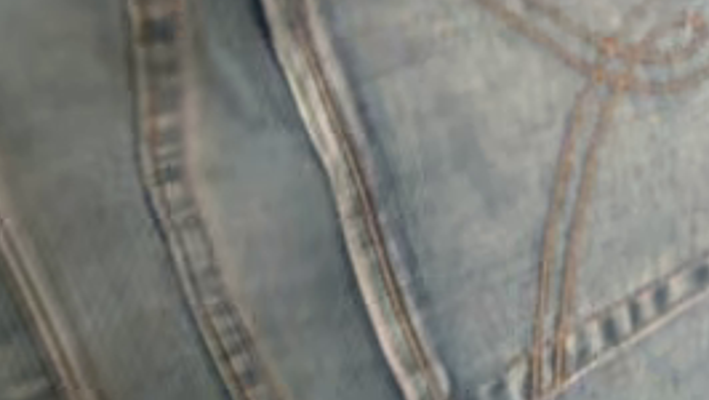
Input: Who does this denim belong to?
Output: The photo can't show that
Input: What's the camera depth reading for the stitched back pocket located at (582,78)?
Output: About 0.218 m
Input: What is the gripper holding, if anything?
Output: Can't tell, the gripper isn't in view
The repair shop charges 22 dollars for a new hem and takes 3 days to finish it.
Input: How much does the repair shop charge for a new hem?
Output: 22 dollars
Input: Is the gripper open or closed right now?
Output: Can't tell, no gripper is visible
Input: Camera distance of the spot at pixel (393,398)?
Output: About 0.219 m
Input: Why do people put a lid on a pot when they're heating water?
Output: A lid keeps the heat in, so the water boils sooner.
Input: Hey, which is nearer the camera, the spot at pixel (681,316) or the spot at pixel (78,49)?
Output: The spot at pixel (78,49)
